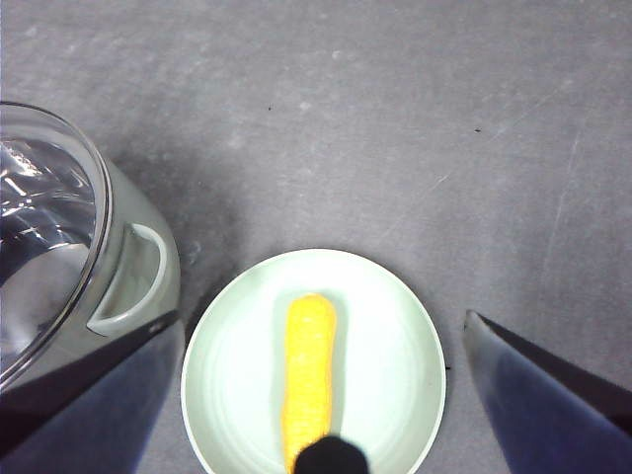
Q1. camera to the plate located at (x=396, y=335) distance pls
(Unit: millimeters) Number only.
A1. 364

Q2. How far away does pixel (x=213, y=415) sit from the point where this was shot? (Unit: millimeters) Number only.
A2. 347

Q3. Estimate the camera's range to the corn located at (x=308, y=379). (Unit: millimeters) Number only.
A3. 324

